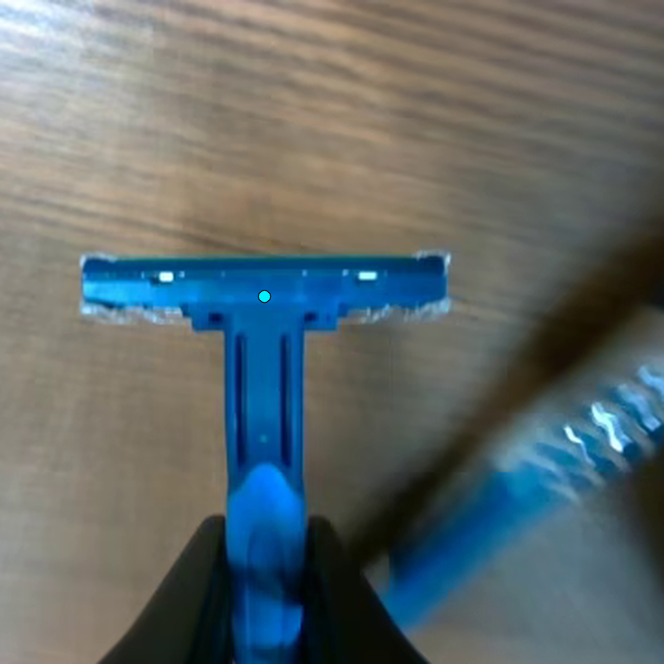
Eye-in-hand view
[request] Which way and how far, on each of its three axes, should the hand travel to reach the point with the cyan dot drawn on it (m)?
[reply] 0.000 to the left / 0.045 up / 0.005 back
